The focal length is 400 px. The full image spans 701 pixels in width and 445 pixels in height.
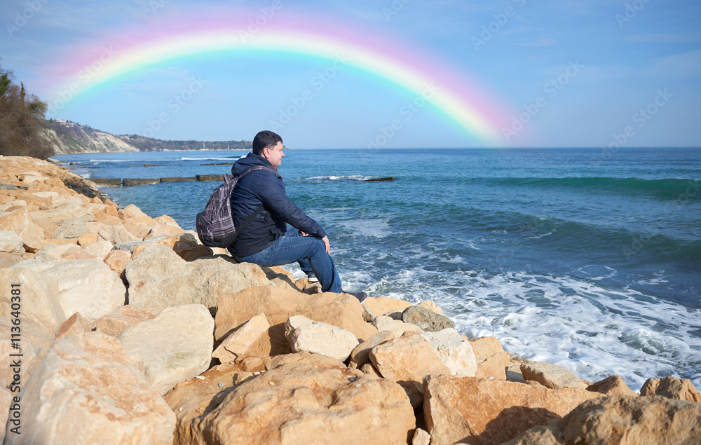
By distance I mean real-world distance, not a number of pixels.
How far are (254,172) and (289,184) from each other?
26.8 m

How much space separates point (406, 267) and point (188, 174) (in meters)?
37.8

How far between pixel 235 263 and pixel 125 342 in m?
1.71

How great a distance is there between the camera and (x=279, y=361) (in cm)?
265

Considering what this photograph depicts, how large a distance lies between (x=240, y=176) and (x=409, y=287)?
173 inches

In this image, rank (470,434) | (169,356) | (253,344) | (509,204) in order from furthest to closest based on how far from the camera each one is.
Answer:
1. (509,204)
2. (253,344)
3. (169,356)
4. (470,434)

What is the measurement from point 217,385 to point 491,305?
509 centimetres

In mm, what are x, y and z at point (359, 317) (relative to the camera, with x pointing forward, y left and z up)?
(3574, -78, -850)

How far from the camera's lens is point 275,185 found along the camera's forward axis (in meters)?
3.92

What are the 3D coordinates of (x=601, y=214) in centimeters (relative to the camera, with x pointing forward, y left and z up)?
(1543, -967, 32)

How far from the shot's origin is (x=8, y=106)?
3344 centimetres

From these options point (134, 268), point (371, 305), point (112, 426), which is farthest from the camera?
point (371, 305)

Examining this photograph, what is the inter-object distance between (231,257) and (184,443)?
2.58 m

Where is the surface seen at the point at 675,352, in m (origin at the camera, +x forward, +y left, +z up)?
(5.07, -4.11, -1.64)

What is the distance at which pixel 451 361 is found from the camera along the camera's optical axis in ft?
9.99

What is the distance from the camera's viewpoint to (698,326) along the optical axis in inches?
229

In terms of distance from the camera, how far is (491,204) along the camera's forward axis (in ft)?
59.3

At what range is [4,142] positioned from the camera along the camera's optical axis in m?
29.7

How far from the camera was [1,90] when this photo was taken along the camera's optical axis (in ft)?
109

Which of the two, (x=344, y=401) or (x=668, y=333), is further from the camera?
(x=668, y=333)

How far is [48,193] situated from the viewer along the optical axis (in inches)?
430

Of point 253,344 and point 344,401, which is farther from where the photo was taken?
point 253,344

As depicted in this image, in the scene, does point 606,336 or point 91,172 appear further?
point 91,172
